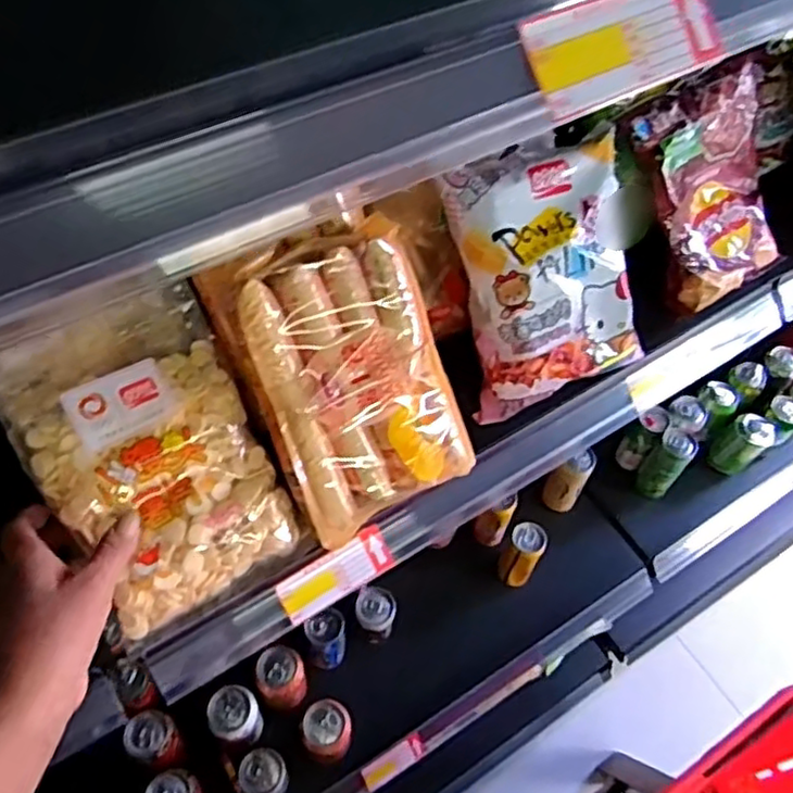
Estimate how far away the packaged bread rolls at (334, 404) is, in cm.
54.4
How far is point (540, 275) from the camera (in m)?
0.58
